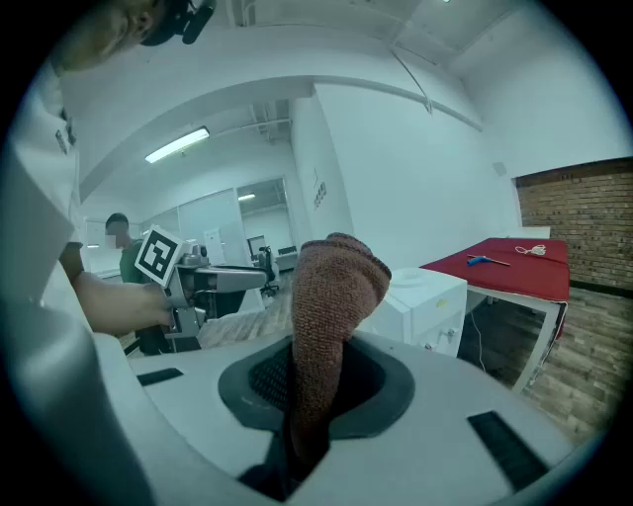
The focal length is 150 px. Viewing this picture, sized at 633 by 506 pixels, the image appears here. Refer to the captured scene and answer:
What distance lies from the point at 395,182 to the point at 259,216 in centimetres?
545.1

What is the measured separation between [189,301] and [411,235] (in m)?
1.016

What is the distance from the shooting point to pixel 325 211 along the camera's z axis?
1246 millimetres

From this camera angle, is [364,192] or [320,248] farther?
[364,192]

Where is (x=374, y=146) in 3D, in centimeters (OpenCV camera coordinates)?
(32.8, -64.7, 75.8)

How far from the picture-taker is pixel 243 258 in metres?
2.499

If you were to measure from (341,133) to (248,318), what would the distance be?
271.6cm

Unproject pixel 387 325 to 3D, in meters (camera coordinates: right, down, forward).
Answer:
(0.215, 0.230, 0.426)

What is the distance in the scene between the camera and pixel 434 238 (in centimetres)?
85.9

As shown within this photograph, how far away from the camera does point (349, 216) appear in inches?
30.70

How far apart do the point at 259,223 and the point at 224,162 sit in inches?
127.21

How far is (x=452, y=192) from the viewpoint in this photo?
878 mm

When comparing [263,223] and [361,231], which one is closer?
[361,231]

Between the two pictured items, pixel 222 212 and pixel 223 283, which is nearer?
pixel 223 283

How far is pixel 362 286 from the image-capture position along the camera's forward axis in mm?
81

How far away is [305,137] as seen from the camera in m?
1.317

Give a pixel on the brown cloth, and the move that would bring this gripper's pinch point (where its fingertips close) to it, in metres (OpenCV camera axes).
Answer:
(330, 296), offset (0.012, -0.031, -0.034)

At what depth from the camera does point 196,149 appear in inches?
83.02
